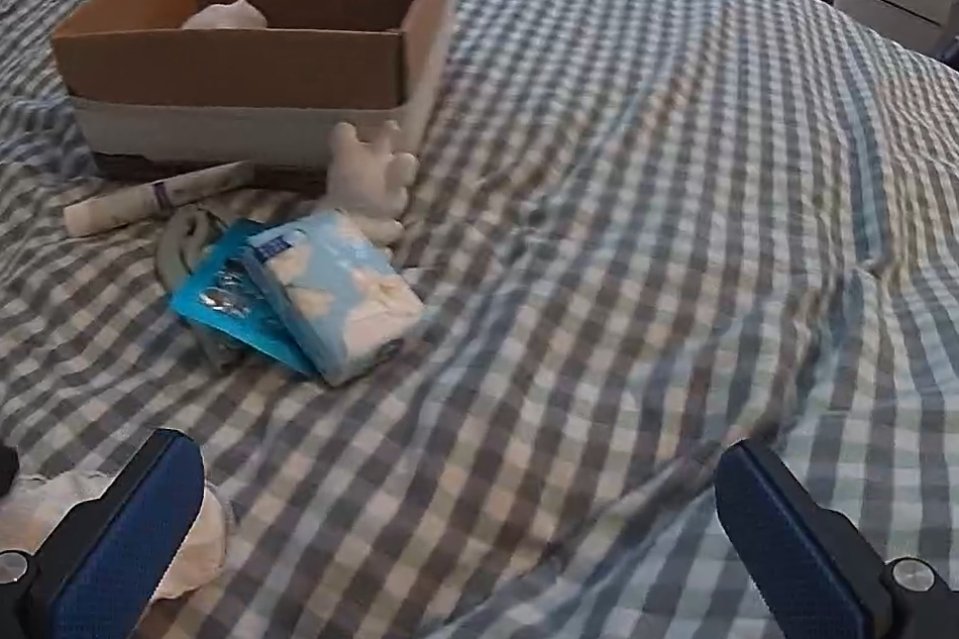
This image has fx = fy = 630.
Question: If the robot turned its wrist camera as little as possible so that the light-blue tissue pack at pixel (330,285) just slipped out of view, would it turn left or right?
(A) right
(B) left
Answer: (A)

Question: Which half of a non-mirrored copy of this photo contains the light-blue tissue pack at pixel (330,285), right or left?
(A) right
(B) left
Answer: (B)

